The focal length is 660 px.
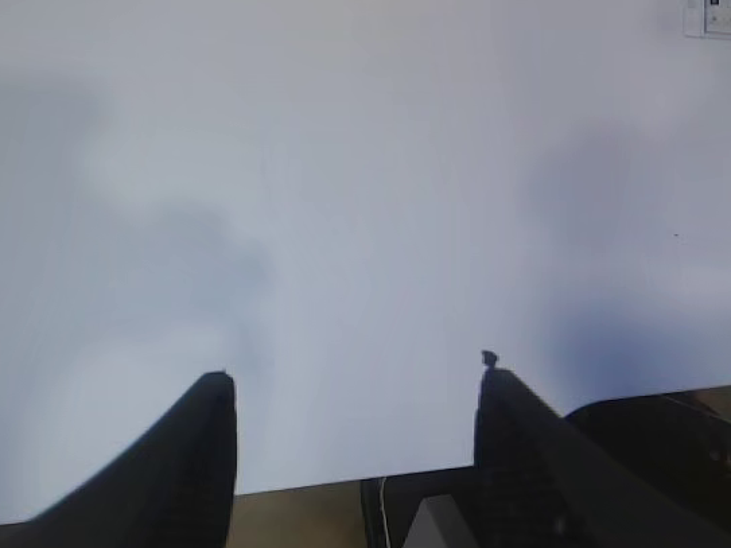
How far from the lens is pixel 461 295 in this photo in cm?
36.0

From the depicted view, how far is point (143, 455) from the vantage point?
0.291ft

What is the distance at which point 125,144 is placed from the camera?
357 millimetres

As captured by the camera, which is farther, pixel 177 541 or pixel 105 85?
pixel 105 85

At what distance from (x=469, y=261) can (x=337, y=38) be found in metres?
0.145

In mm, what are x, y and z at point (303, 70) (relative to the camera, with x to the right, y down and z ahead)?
(-35, -113, 364)

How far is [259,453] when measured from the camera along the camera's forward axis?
35.0 cm

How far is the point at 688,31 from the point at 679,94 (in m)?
0.037

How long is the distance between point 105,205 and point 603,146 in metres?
0.274

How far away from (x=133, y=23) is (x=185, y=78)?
4.3 cm

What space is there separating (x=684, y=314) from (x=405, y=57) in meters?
0.206

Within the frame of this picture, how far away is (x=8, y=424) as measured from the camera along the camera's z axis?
13.57 inches

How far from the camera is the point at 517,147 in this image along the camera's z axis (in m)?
0.366

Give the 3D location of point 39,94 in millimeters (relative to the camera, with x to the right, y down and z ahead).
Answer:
(-179, -98, 356)

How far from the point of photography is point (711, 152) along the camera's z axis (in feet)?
1.219

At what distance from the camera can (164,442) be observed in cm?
9.2

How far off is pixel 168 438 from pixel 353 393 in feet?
0.869

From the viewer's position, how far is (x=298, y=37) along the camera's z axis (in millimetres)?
365

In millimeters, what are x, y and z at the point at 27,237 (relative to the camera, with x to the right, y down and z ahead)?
(-181, -20, 351)

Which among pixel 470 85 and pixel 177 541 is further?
pixel 470 85
